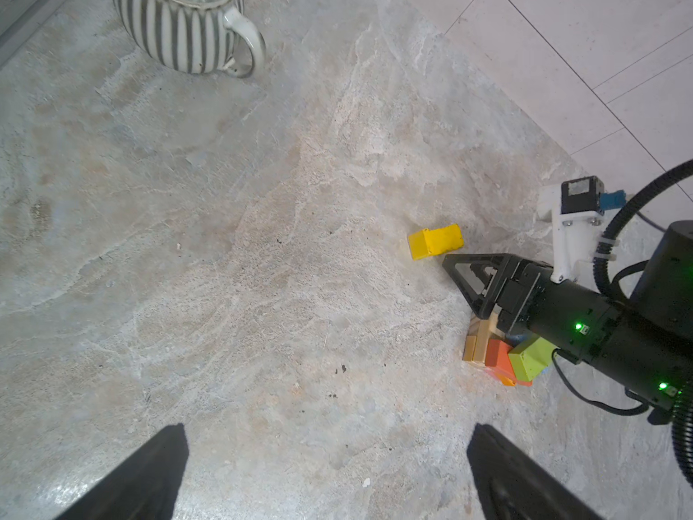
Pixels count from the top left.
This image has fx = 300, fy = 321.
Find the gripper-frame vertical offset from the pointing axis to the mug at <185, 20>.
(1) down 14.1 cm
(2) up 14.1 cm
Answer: 2
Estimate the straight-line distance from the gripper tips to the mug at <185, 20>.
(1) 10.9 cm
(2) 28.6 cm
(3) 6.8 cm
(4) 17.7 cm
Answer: 2
